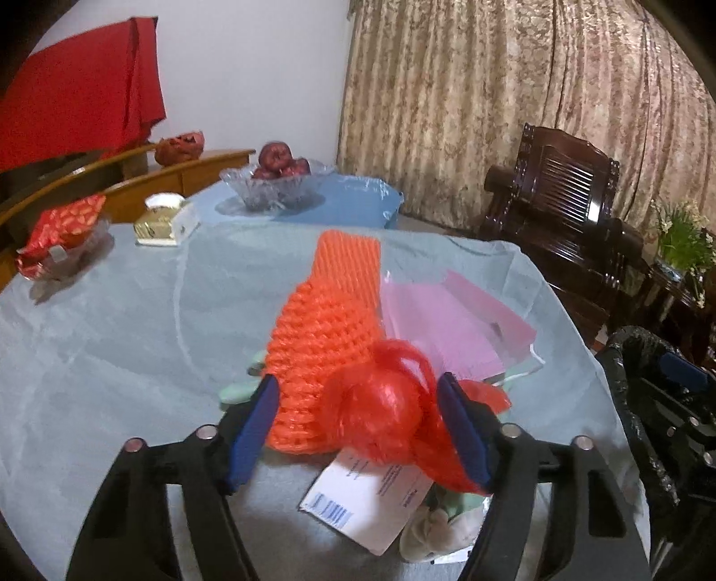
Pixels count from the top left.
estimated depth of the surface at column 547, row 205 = 1.305 meters
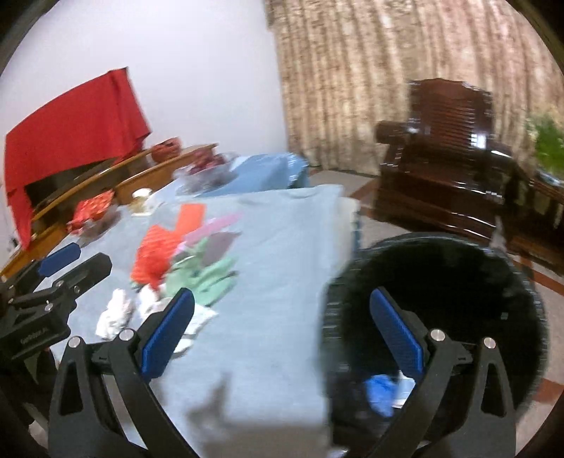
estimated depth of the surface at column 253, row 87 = 1.971 meters
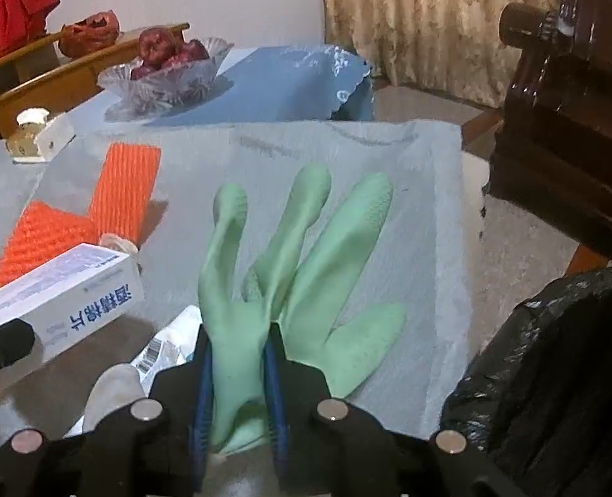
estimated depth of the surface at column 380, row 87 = 2.108 meters
